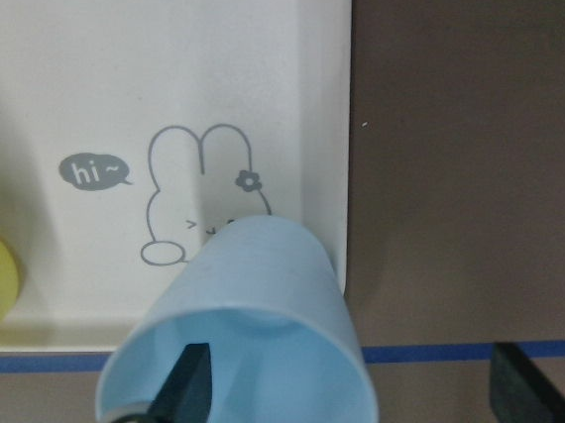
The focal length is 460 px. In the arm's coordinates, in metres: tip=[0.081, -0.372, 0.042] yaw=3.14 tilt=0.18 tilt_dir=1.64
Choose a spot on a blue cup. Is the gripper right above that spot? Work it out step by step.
Blue cup: pixel (258, 295)
Spot straight below the gripper: (355, 351)
Error right in the picture ≈ -0.028 m
Error up in the picture ≈ 0.039 m
Picture right, in the arm's axes = (cos(yaw), sin(yaw)) = (cos(3.14), sin(3.14)) = (-1.000, 0.002)
Picture up, in the arm's axes = (-sin(yaw), cos(yaw)) = (-0.002, -1.000)
Move = error right × picture right + error up × picture up = -0.028 × (-1.000, 0.002) + 0.039 × (-0.002, -1.000) = (0.028, -0.039) m
New position = tip + move = (0.081, -0.372) + (0.028, -0.039) = (0.109, -0.411) m
Length of the move = √(0.028² + (-0.039)²) = 0.048 m
Lined up (within 0.02 m)? 0.048 ≥ 0.02, so no
